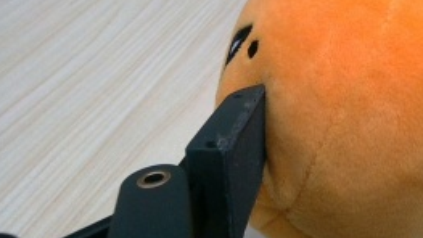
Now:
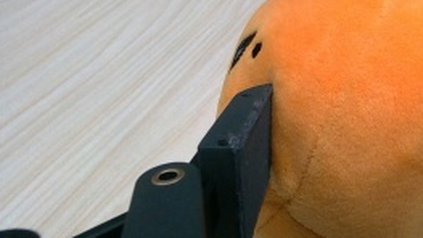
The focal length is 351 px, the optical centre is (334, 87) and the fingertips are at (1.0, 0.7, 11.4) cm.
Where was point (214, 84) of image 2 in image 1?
[213, 60]
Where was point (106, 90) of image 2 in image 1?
[105, 73]
